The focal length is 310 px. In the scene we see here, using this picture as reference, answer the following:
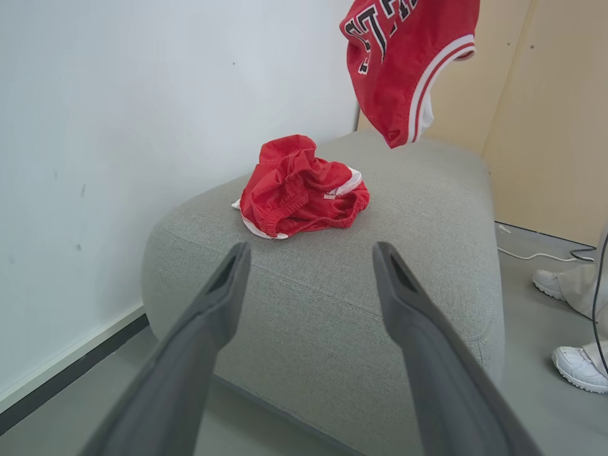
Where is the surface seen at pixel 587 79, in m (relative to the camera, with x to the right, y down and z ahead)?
(1.069, -0.564, 1.102)

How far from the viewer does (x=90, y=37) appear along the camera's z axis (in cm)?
44.4

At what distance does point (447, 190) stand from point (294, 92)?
56.4 cm

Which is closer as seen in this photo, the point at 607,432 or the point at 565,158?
the point at 607,432

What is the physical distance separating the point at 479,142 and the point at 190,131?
48.46 inches

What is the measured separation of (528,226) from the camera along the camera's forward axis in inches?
53.65

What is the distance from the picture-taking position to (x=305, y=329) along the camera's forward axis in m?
0.382

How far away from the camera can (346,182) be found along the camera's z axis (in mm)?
516

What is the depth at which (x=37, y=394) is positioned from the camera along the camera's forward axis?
0.492m

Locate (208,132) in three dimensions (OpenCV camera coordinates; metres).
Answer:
(-0.214, -0.214, 0.703)

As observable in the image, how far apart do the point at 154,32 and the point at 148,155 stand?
0.208 m

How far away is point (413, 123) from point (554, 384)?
718 millimetres

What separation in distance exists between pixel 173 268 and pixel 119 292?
23.8 cm

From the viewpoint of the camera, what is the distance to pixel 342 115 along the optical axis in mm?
1356

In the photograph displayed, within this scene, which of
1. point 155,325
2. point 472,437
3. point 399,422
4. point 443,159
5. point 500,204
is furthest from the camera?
point 500,204

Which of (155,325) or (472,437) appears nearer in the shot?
(472,437)

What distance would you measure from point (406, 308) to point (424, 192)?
574 mm

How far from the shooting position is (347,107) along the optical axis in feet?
4.522

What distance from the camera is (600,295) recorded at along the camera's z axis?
25.97 inches

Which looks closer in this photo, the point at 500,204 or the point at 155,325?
the point at 155,325

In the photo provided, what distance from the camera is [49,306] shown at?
0.487 metres

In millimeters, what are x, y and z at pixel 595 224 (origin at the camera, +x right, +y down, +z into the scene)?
(1246, -17, 1241)

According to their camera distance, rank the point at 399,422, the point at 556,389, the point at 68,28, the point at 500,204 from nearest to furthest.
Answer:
the point at 399,422
the point at 68,28
the point at 556,389
the point at 500,204
